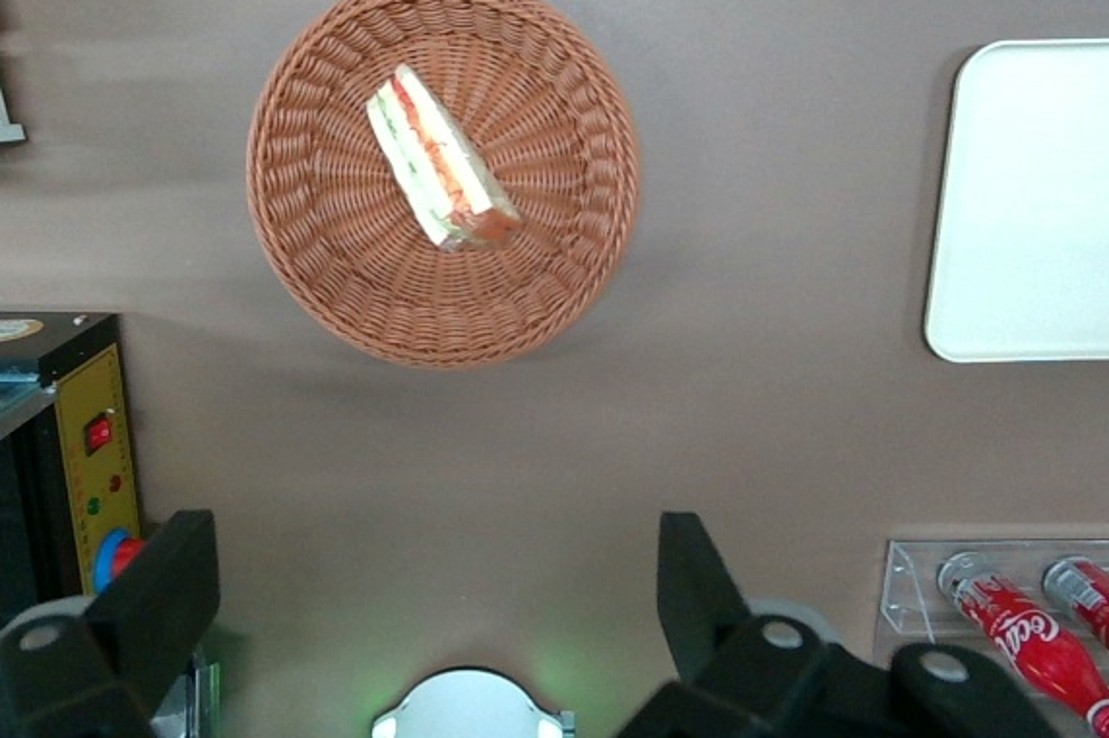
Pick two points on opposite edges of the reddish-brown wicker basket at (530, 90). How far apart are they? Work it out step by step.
Real size ≈ 28.9 cm
Edges: (249, 171), (638, 171)
Apparent size = 638 - 249 = 389 px
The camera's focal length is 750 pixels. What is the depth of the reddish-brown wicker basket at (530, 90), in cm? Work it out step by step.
Distance from the camera = focal length × real size / apparent size = 750 × 28.9 / 389 = 55.7 cm
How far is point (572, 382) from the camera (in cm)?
65.8
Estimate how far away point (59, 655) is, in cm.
10.0
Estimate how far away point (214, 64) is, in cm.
59.3
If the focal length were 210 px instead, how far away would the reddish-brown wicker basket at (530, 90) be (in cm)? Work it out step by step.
Distance from the camera = focal length × real size / apparent size = 210 × 28.9 / 389 = 15.6 cm
